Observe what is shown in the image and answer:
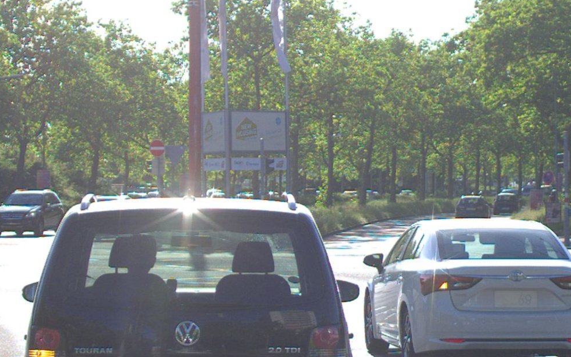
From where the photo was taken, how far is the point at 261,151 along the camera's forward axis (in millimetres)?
72842

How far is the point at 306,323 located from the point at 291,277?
0.22 metres

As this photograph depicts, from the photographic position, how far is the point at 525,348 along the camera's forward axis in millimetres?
17541

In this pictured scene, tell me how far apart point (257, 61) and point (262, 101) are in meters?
2.43

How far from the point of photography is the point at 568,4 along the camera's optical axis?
76.5 m

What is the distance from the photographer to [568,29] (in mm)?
76477

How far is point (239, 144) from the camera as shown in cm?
7301

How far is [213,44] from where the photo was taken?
64.2 m

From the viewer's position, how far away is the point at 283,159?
65.6 meters

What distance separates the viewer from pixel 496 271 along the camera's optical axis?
17.9 meters

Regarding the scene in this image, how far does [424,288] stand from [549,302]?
1.45 metres

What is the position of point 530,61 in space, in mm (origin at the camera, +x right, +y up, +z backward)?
(9645, 4569, -77591)

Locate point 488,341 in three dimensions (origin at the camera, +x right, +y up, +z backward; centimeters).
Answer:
(180, -144, -1755)

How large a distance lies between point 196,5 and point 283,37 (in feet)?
12.7

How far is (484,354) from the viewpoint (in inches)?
689

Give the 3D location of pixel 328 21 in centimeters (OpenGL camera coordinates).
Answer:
(171, 619, -7875)

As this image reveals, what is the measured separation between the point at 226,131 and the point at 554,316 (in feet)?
187
